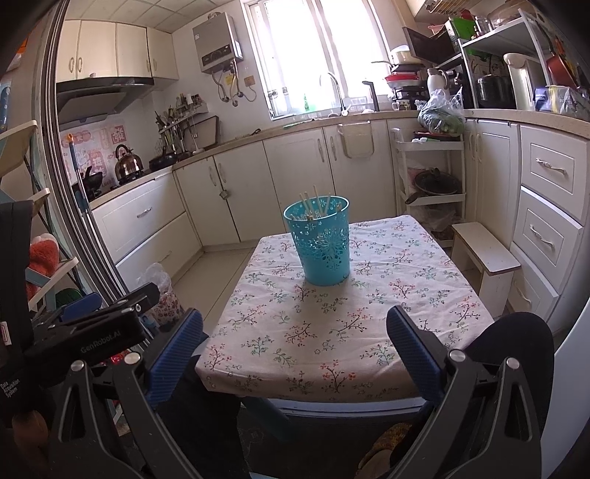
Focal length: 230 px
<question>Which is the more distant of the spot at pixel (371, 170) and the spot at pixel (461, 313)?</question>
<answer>spot at pixel (371, 170)</answer>
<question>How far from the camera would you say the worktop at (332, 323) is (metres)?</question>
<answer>0.369</answer>
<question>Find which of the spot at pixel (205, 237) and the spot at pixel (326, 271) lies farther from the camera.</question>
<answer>spot at pixel (205, 237)</answer>
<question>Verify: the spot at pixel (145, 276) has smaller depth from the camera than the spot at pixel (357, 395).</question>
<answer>no</answer>
